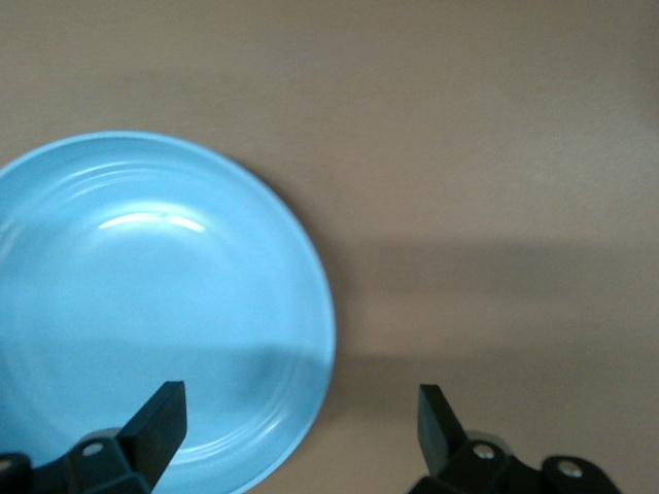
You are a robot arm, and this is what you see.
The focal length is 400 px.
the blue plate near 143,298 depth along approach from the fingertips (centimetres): 5.7
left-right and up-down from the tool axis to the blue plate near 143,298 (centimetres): 9.2 to the left, 2.6 up
